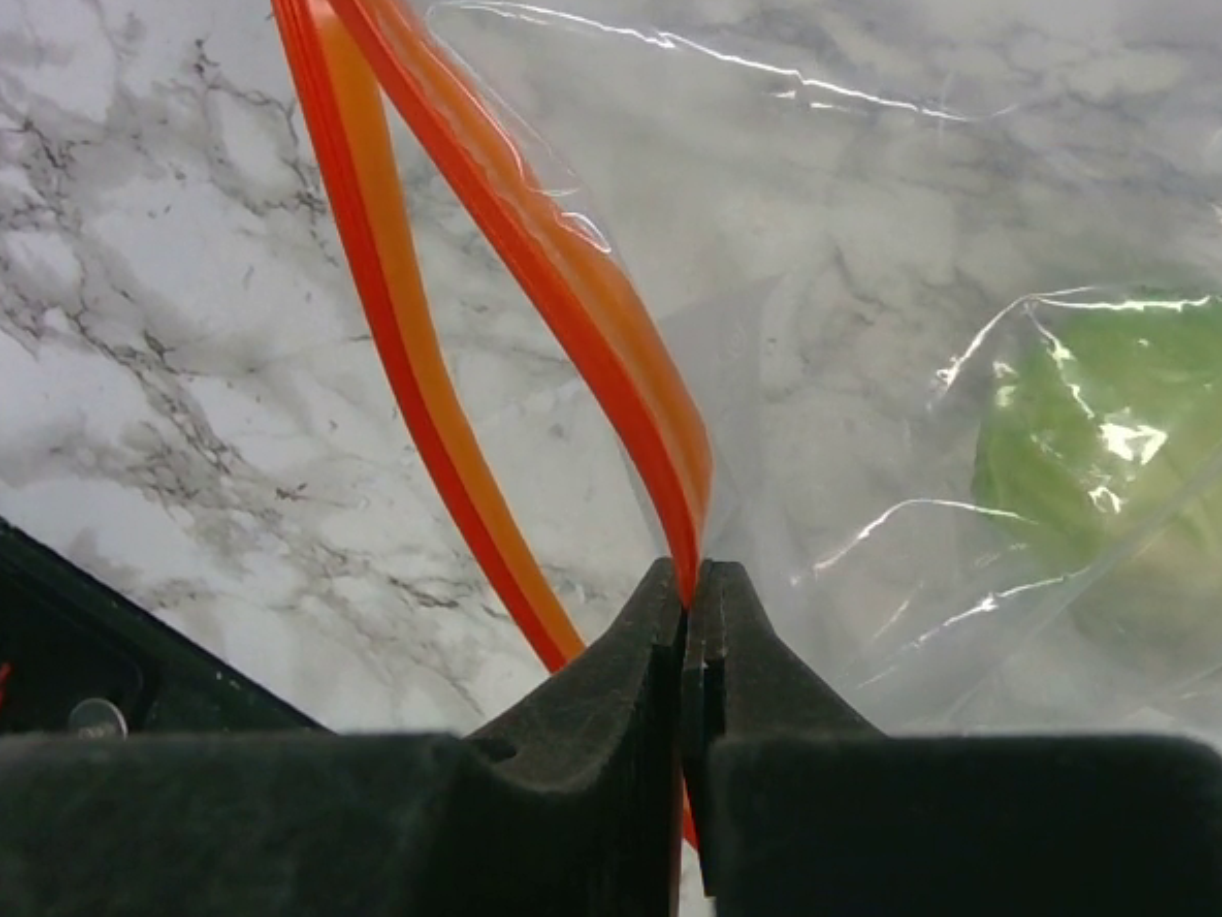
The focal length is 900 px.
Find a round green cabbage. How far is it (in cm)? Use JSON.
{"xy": [1161, 368], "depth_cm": 26.4}
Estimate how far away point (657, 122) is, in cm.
31.2
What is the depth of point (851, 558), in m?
0.298
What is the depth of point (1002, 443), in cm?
28.1
